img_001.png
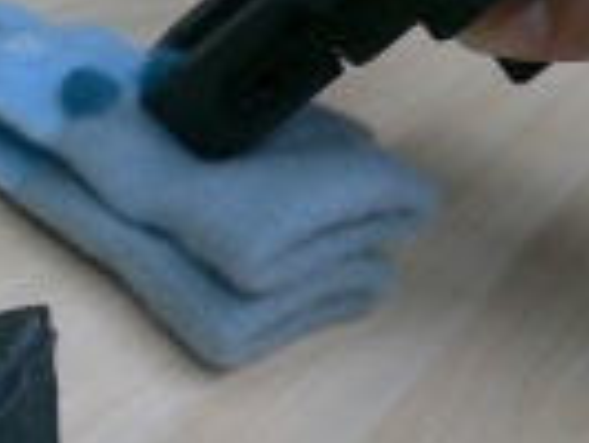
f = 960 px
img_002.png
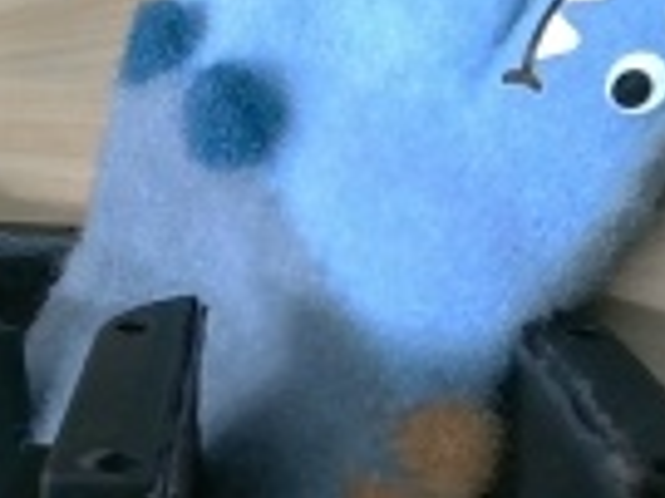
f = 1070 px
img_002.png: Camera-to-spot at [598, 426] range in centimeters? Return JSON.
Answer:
{"answer_cm": 7.5}
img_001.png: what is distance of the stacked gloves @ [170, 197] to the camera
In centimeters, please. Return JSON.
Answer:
{"answer_cm": 20.2}
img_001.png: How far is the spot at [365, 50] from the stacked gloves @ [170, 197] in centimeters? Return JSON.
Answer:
{"answer_cm": 5.0}
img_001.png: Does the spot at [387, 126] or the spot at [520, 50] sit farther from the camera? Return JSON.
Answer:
{"answer": "spot at [387, 126]"}
